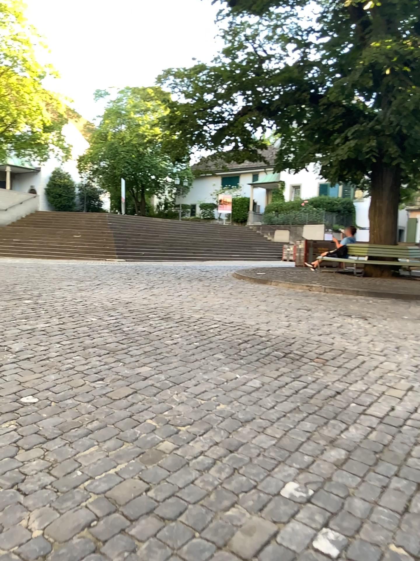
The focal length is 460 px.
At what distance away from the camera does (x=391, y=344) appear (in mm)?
4852

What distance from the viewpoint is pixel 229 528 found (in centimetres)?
194

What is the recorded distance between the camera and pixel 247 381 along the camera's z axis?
362 cm

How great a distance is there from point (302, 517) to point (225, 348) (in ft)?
8.12

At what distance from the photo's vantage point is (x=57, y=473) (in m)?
2.26

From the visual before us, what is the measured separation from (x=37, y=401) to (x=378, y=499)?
216 cm

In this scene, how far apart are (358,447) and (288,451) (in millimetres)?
427

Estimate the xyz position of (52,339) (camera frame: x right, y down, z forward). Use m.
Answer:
(-1.54, 0.64, 4.53)

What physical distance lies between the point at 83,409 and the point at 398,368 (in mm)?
2725

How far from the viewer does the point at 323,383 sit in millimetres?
3645

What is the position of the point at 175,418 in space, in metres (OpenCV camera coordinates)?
(-0.22, 0.91, 2.92)

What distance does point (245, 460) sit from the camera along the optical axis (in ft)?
8.11

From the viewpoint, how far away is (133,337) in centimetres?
472

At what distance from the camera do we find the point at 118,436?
105 inches

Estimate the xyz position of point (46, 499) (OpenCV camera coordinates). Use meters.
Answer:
(-0.73, 1.00, 2.06)

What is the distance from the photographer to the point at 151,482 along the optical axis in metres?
2.23

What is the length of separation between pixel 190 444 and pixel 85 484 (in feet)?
2.09
